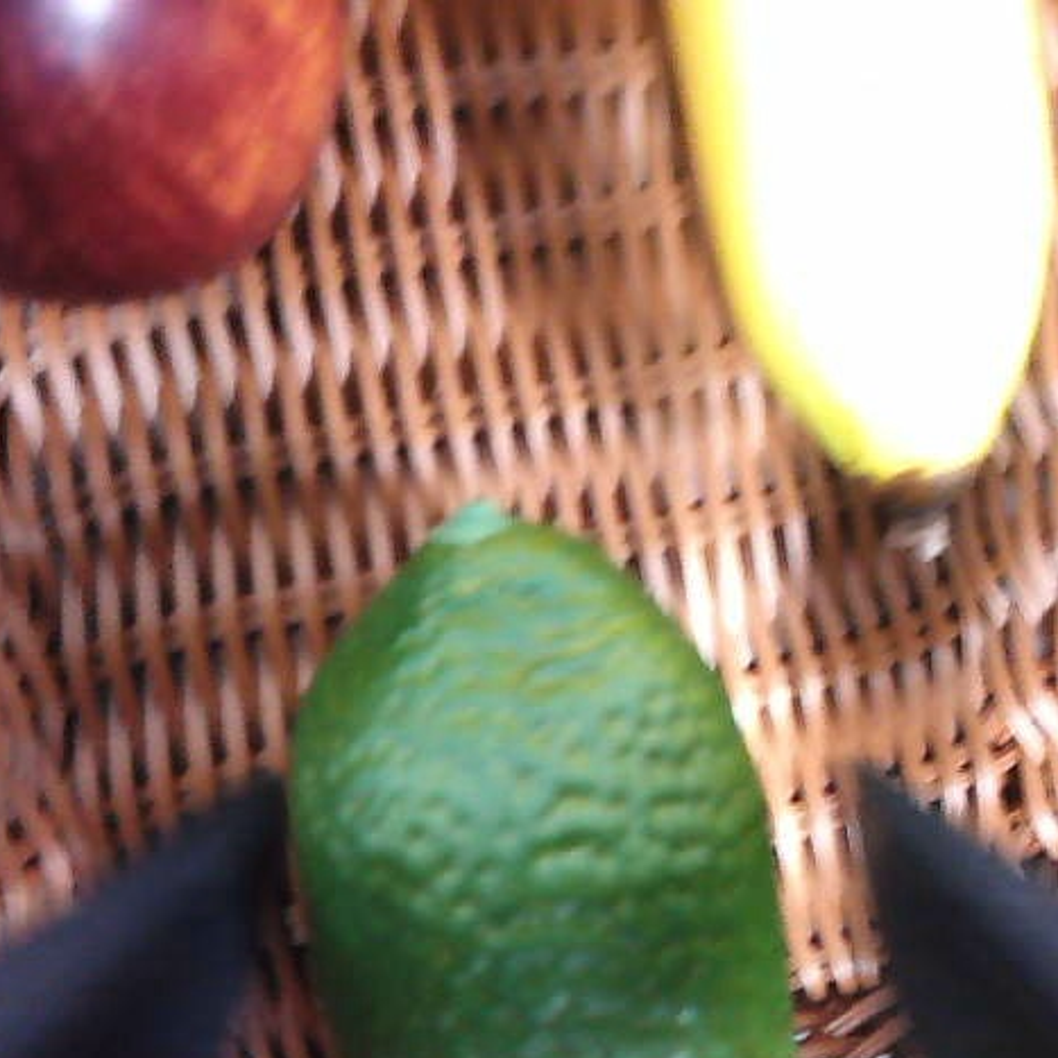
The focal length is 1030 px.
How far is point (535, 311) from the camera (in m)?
0.146
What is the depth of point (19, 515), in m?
0.138
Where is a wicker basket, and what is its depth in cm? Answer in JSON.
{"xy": [508, 388], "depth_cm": 14.6}
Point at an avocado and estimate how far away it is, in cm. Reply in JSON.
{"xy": [535, 821], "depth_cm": 9.6}
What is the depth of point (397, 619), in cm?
10.8
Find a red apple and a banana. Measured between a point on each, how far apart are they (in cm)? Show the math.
Red apple: pixel (75, 128), depth ≈ 9.3 cm
Banana: pixel (875, 216), depth ≈ 11.5 cm
Difference across the image ≈ 7.9 cm
Depth difference = 11.5 - 9.3 = 2.2 cm
Straight-line distance = √(difference across the image² + depth difference²) = √(7.9² + 2.2²) = 8.2 cm
